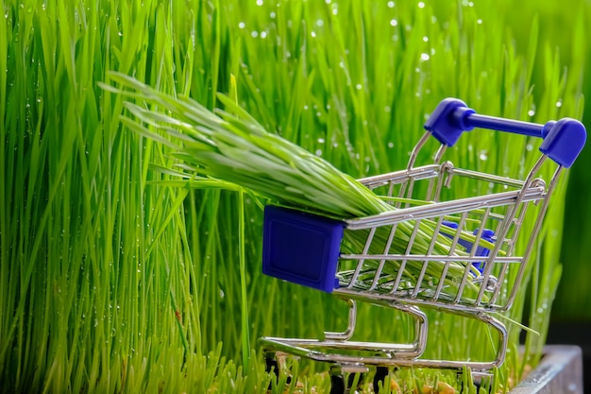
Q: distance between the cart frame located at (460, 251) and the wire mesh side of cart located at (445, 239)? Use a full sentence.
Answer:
The Euclidean distance from the cart frame located at (460, 251) to the wire mesh side of cart located at (445, 239) measures 0.9 cm.
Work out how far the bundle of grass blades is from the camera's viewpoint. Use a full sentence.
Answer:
The distance from the camera to the bundle of grass blades comes out to 46.7 cm.
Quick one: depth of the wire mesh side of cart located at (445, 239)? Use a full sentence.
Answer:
Relative to the camera, the wire mesh side of cart located at (445, 239) sits at a depth of 53.4 cm.
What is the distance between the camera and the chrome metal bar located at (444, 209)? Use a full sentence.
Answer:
The photo places the chrome metal bar located at (444, 209) at a depth of 49.1 cm.
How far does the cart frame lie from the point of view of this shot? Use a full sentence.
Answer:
In camera coordinates, the cart frame has a depth of 53.0 cm.
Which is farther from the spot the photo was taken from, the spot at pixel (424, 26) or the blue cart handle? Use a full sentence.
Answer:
Measured from the camera, the farther of the spot at pixel (424, 26) and the blue cart handle is the spot at pixel (424, 26).
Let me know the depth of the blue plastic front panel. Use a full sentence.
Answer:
Along the camera's viewing axis, the blue plastic front panel is 49.0 cm out.
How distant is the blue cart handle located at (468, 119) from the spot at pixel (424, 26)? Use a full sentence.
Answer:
The vector from the spot at pixel (424, 26) to the blue cart handle located at (468, 119) has a length of 12.3 cm.
